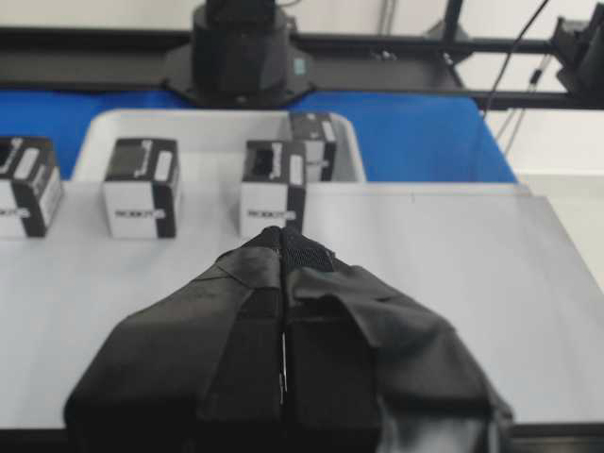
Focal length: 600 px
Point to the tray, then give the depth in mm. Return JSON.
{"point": [189, 120], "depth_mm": 661}
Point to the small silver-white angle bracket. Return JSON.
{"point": null}
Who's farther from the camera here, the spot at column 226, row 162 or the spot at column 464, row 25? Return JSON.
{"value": "spot at column 464, row 25"}
